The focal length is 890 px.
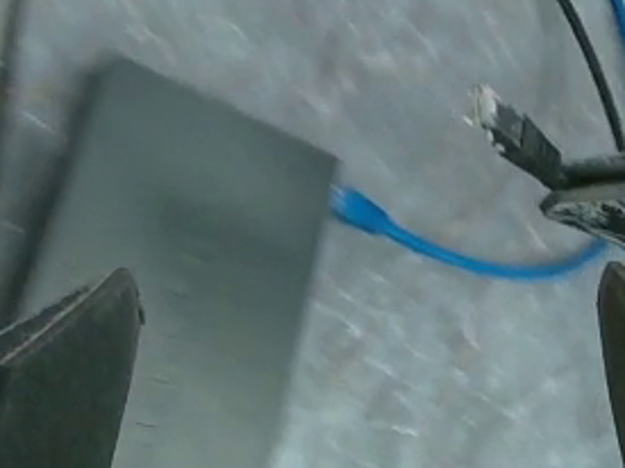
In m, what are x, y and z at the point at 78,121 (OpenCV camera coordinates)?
(-0.083, -0.040, 0.322)

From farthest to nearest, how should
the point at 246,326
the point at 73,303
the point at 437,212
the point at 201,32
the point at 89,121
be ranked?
the point at 437,212
the point at 201,32
the point at 246,326
the point at 89,121
the point at 73,303

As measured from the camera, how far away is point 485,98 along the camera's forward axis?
0.267 meters

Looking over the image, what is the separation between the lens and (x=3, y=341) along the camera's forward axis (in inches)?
4.47

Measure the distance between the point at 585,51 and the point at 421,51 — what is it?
12.1 centimetres

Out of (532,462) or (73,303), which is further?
(532,462)

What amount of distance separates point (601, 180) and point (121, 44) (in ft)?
0.594

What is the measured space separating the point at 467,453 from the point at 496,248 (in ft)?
0.316

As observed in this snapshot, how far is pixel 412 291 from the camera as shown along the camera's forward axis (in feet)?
1.299

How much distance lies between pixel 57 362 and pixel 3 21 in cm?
22.8

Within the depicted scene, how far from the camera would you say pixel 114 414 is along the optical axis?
141 mm

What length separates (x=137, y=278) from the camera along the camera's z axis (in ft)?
0.989

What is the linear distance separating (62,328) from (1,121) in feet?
0.687

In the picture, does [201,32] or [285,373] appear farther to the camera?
[201,32]

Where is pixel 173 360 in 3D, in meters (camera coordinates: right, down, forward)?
(-0.046, 0.042, 0.305)

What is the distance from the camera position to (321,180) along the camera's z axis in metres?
0.347

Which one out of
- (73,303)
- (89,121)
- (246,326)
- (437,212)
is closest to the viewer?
(73,303)

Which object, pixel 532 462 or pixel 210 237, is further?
pixel 532 462

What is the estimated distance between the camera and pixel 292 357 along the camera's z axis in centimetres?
33.2

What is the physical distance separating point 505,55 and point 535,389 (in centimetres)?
16.8

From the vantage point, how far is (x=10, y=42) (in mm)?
313

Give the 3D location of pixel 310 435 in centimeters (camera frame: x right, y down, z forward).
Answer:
(0.0, 7.9, 35.9)

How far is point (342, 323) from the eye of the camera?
1.227ft
